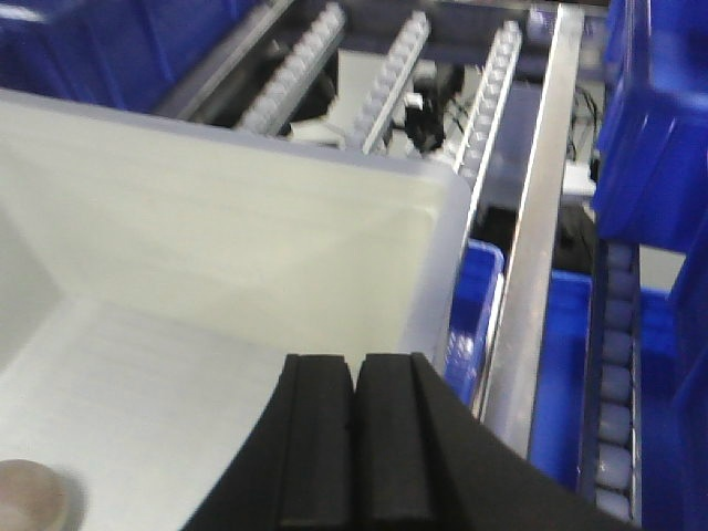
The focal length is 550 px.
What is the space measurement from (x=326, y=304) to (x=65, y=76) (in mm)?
437

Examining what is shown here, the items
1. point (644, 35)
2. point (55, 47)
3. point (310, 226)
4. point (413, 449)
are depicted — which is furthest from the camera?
point (55, 47)

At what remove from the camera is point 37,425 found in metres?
0.432

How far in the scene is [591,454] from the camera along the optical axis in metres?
0.439

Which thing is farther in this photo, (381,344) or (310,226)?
(381,344)

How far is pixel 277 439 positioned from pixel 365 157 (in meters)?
0.248

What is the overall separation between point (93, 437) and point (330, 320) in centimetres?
20.4

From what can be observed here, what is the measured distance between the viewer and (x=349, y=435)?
0.090 metres

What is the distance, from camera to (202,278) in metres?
0.437

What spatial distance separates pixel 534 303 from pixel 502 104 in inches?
13.73

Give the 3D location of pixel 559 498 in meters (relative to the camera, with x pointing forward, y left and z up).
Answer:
(0.071, -0.026, -0.032)

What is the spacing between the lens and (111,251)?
0.452 metres

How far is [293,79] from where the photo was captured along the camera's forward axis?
797 mm

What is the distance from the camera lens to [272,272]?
15.77 inches

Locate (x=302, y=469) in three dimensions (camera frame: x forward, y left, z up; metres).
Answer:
(0.080, 0.008, -0.032)

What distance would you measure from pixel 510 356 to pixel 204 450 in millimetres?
250

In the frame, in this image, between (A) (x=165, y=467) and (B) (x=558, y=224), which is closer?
(A) (x=165, y=467)

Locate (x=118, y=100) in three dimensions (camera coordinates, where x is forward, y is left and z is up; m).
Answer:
(0.672, 0.291, 0.180)

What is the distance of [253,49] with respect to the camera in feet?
2.708

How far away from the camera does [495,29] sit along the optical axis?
0.872m

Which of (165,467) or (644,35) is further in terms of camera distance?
(644,35)

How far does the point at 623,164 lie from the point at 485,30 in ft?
1.541

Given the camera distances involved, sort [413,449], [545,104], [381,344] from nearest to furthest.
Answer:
[413,449] < [381,344] < [545,104]
